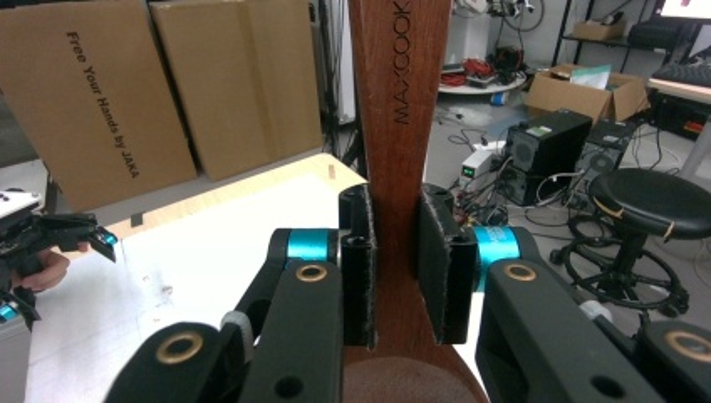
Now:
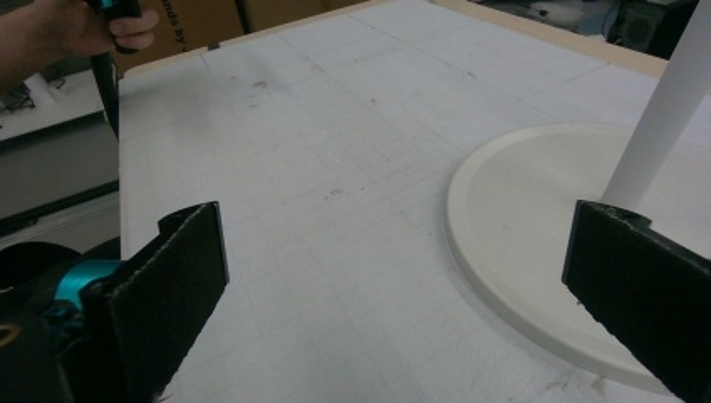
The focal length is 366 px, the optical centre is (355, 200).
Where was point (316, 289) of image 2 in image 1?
out of view
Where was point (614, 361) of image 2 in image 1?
out of view
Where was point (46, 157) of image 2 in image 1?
out of view
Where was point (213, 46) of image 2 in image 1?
[137, 221]
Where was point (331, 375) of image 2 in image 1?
out of view
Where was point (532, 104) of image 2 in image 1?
hidden
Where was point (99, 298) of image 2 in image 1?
on the gripper
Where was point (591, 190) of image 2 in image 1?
out of view
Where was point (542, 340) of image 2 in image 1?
out of view
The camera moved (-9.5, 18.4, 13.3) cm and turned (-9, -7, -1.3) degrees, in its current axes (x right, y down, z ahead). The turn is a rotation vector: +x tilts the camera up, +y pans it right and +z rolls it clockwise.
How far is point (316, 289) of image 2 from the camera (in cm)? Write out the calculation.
Match in image 1: out of view, so can't triangulate
Estimated depth ≈ 22.2 cm
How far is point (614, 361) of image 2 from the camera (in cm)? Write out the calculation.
Match in image 1: out of view, so can't triangulate
Estimated depth ≈ 15.8 cm
